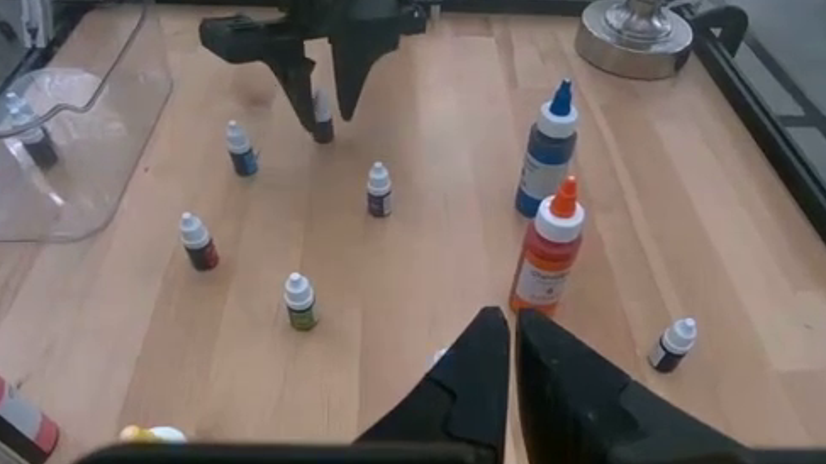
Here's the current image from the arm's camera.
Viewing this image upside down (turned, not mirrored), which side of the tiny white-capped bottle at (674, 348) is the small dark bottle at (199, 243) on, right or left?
right
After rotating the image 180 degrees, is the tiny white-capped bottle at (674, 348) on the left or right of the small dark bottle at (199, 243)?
left
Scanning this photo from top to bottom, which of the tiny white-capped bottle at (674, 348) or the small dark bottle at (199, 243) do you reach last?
the tiny white-capped bottle
